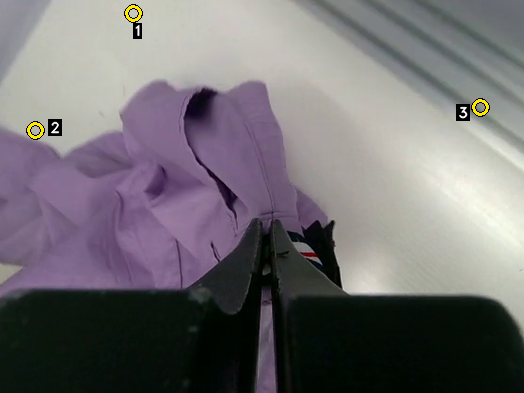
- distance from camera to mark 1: 48.2 cm
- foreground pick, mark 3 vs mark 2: Mark 3
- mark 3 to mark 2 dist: 57.6 cm
